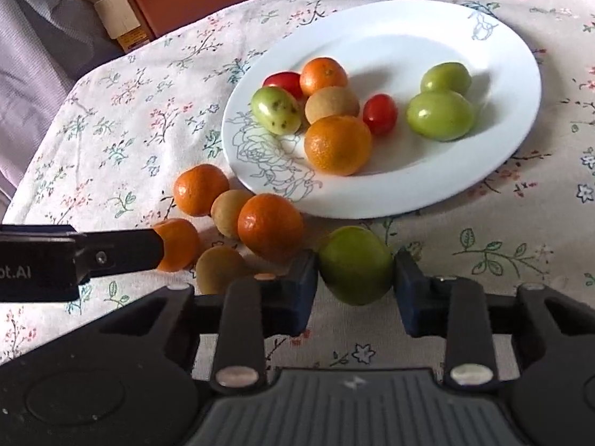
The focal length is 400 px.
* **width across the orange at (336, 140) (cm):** 3.5
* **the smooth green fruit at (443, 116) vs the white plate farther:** white plate
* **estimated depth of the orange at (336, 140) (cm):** 19.9
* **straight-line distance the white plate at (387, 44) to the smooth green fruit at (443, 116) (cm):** 11.3
